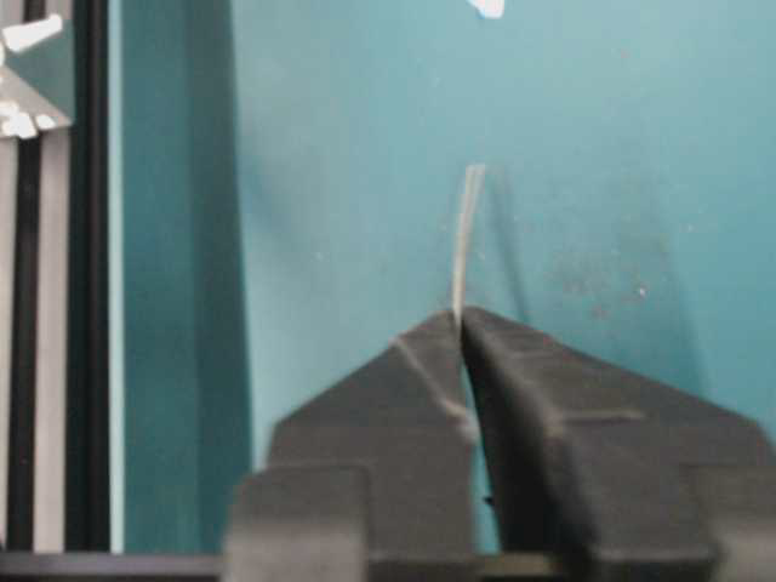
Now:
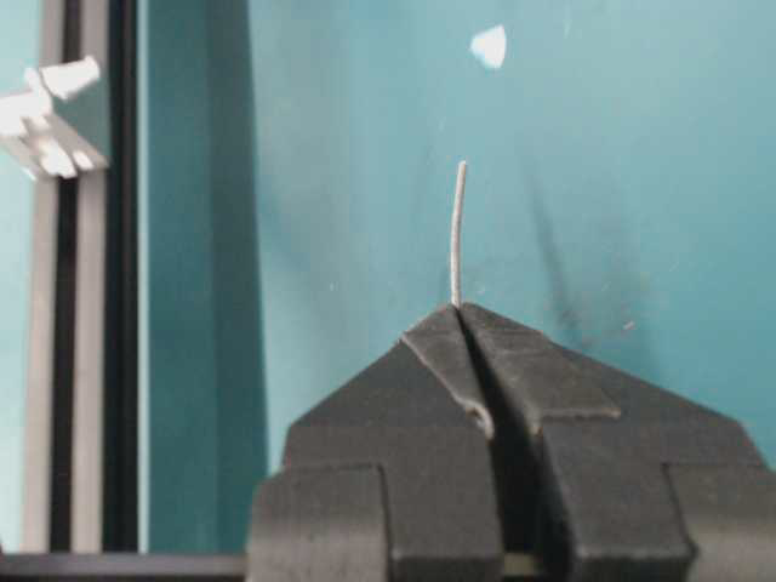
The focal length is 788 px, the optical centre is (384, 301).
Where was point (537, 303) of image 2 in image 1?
[542, 271]
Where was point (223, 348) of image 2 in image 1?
[203, 323]
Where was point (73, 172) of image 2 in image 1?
[33, 133]
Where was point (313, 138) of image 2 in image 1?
[298, 97]
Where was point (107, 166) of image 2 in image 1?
[71, 125]
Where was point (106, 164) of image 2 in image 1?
[70, 123]
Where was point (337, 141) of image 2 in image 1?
[325, 99]
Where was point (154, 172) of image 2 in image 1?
[128, 136]
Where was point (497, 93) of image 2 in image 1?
[497, 45]
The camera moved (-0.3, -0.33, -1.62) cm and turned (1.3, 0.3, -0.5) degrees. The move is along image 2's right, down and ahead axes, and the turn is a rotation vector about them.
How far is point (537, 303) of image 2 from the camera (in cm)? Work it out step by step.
In image 1: (542, 271)
Lens distortion: small
Corrected for the turn = (542, 271) rotated by (-1.3, -0.3, 0.5) degrees = (538, 290)
Shift in y = 290 - 303 = -13 px
Pixels from centre = 290 - 301 = -11 px
Depth = (focal length × move down - pixels from centre × move ahead) / shift = (788 × (-0.33) - (-11) × (-1.62)) / (-13) = (-260.04 - 17.82) / (-13) = -277.86 / (-13) = 21.4 cm
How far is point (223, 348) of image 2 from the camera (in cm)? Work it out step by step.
In image 1: (203, 323)
Lens distortion: small
Corrected for the turn = (203, 323) rotated by (-1.3, -0.3, 0.5) degrees = (198, 339)
Shift in x = 198 - 223 = -25 px
Pixels from centre = 198 - 384 = -186 px
Depth = (focal length × move right - pixels from centre × move ahead) / shift = (788 × (-0.3) - (-186) × (-1.62)) / (-25) = (-236.4 - 301.32) / (-25) = -537.72 / (-25) = 21.5 cm
